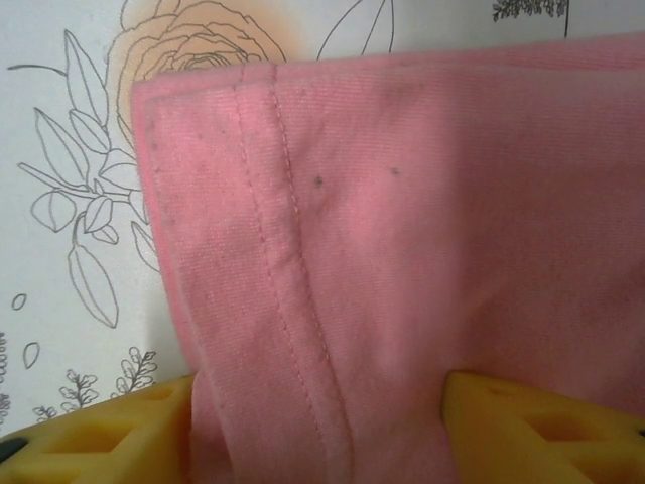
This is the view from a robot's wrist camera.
Taking depth into account, point 29,357 and point 350,32 are 0.104m apart.
Taking depth into account, point 468,118 and point 496,427 are 0.057m apart.
Taking depth into account, point 509,147 and point 506,351 are 0.045m apart.
From the viewpoint of this photo, point 509,147 is 0.078m away.
The range from the camera to point 350,32 is 0.080m.
The z-distance from the camera to point 468,118 is 0.076m.
